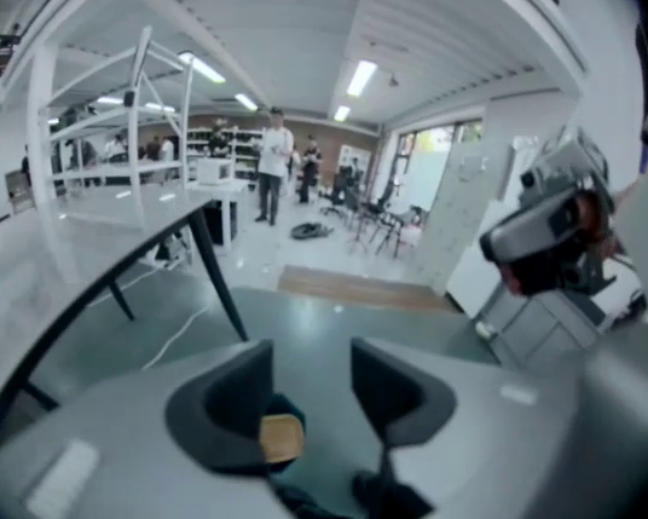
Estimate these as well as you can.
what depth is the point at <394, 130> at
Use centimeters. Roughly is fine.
425 cm.

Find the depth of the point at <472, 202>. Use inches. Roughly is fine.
60 in.

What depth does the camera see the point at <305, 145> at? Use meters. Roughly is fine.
5.29 m.

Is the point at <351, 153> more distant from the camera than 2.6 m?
Yes.

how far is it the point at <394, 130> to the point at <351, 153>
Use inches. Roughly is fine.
63 in.

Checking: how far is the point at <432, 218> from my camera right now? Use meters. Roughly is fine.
2.15 m.

